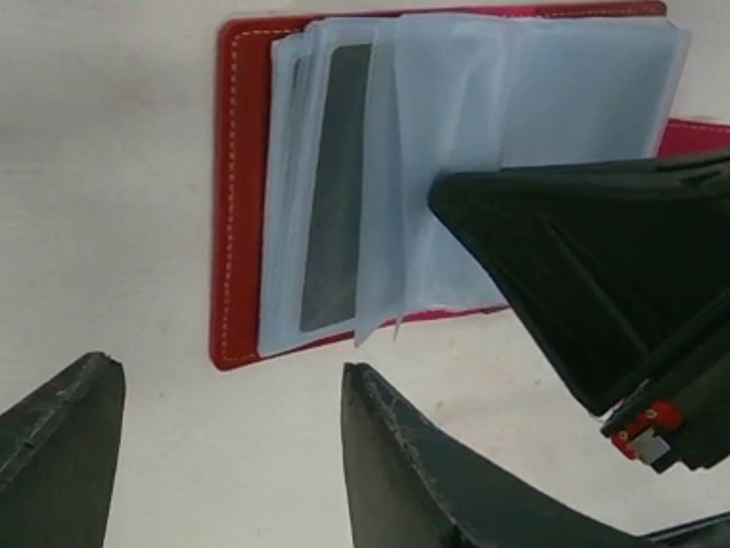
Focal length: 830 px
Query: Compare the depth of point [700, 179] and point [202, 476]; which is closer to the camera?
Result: point [700, 179]
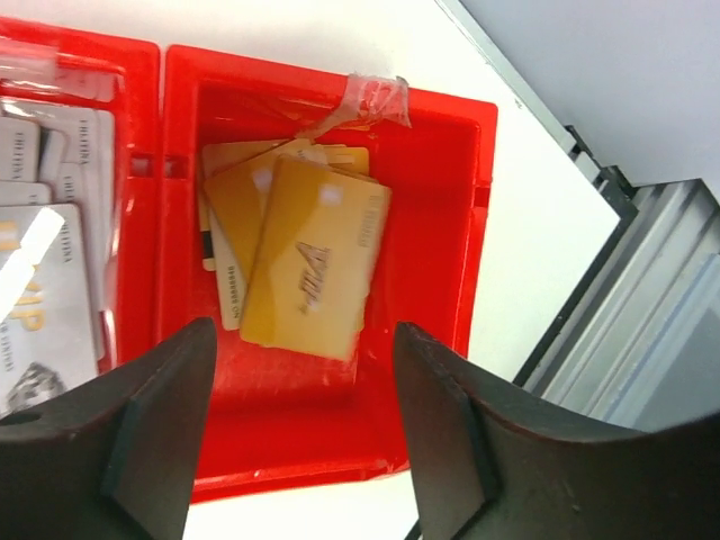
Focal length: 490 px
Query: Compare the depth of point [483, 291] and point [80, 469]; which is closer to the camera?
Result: point [80, 469]
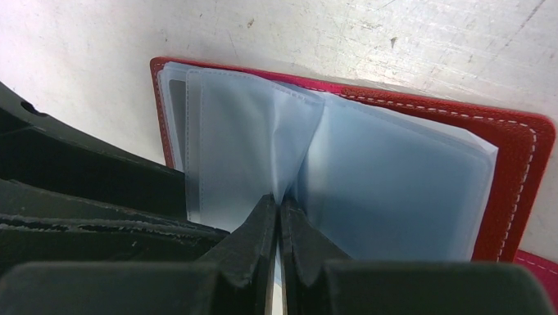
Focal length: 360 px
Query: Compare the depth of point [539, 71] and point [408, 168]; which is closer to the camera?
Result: point [539, 71]
